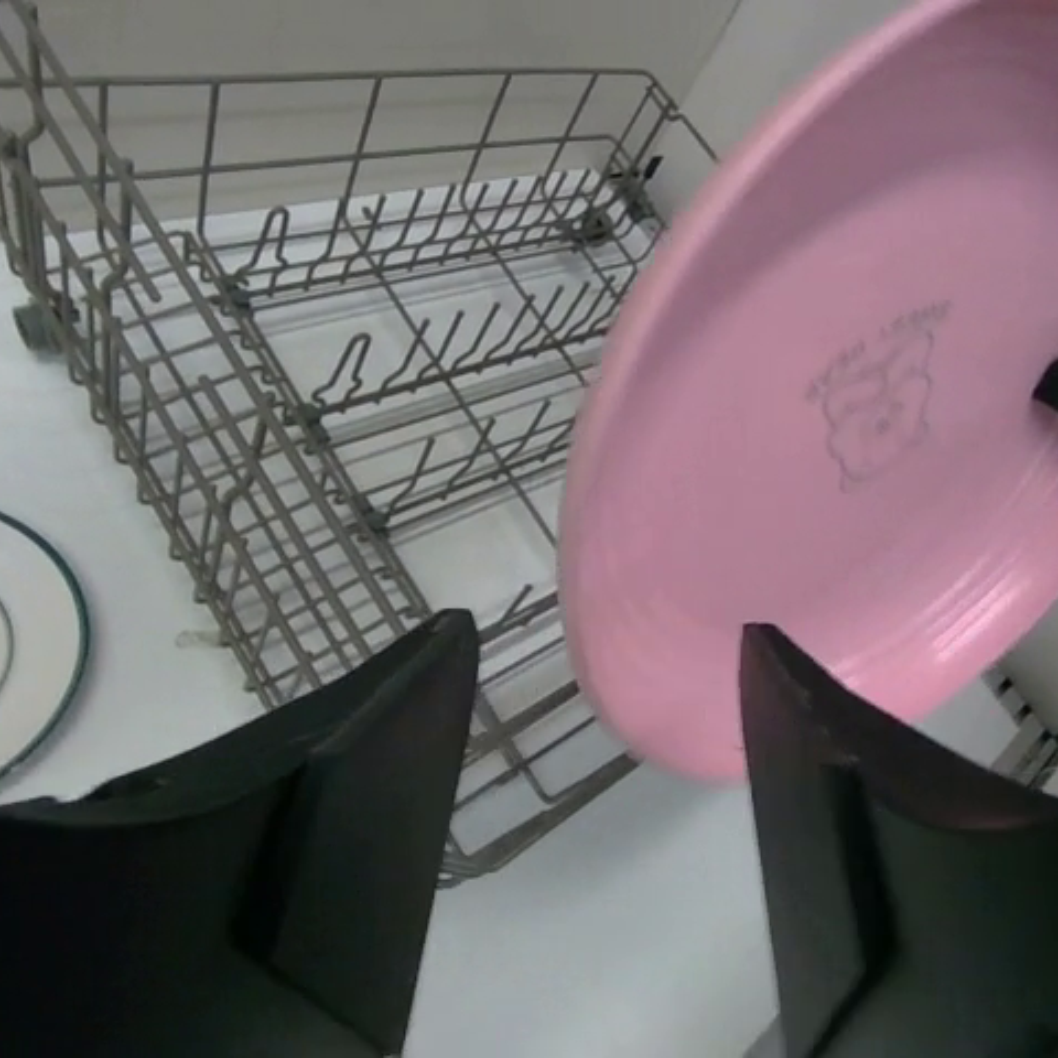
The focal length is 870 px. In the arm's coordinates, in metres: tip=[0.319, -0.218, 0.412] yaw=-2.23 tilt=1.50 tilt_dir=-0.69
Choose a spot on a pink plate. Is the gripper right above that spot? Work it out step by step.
Pink plate: at (1012, 186)
Going straight down, the gripper lands at: (579, 657)
Error right in the image ≈ 0.069 m
Error up in the image ≈ 0.099 m
Image right, in the arm's axes = (cos(yaw), sin(yaw)) = (cos(-2.23), sin(-2.23)) = (-0.612, -0.790)
Image up, in the arm's axes = (-sin(yaw), cos(yaw)) = (0.790, -0.612)
Move = error right × image right + error up × image up = 0.069 × (-0.612, -0.790) + 0.099 × (0.790, -0.612) = (0.036, -0.115) m
Target = tip + move = (0.319, -0.218) + (0.036, -0.115) = (0.355, -0.333) m
Distance to move = √(0.036² + (-0.115)²) = 0.121 m
Lined up (within 0.02 m)? 0.121 ≥ 0.02, so no
